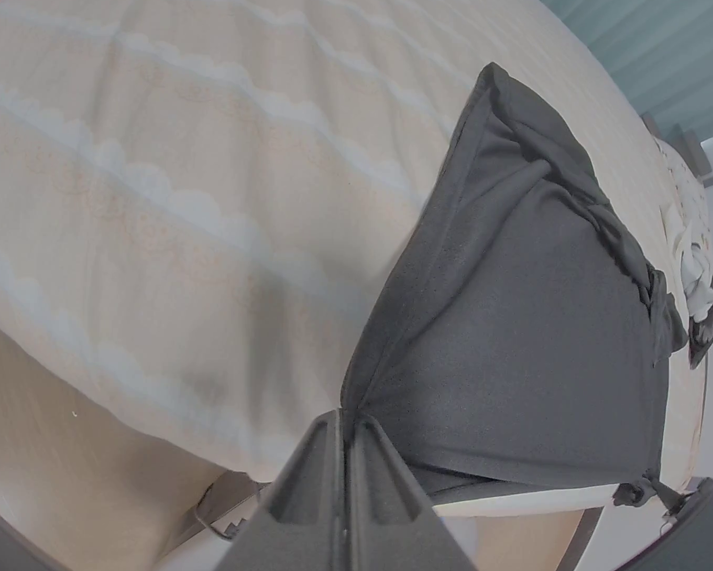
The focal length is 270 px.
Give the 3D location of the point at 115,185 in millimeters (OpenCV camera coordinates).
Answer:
(-108, -45, 91)

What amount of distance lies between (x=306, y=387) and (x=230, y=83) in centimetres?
16.3

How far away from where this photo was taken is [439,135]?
170mm

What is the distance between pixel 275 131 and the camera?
0.124 m

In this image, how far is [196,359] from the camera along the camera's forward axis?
3.80 inches

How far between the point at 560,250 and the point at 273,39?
26.7cm

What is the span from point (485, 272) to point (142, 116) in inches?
8.37

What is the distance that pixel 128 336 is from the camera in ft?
0.285

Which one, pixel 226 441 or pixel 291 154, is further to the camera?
pixel 291 154

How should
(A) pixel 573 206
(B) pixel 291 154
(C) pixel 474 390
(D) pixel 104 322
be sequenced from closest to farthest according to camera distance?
1. (D) pixel 104 322
2. (B) pixel 291 154
3. (C) pixel 474 390
4. (A) pixel 573 206

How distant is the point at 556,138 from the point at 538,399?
0.228 metres

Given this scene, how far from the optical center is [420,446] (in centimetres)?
13.1

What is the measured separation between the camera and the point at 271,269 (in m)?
0.113

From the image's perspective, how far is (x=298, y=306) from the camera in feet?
0.379

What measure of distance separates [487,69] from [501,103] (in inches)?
2.08

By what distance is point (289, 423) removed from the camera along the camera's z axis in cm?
10.7

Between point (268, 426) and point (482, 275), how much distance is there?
0.144 meters

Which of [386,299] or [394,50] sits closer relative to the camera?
[386,299]

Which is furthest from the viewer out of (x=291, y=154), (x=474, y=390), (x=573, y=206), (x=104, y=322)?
(x=573, y=206)

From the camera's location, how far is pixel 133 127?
97 mm

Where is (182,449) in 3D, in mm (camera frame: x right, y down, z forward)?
(-77, 74, 97)

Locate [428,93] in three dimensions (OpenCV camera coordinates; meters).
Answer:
(0.056, -0.145, 0.176)

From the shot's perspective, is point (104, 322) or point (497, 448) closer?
point (104, 322)
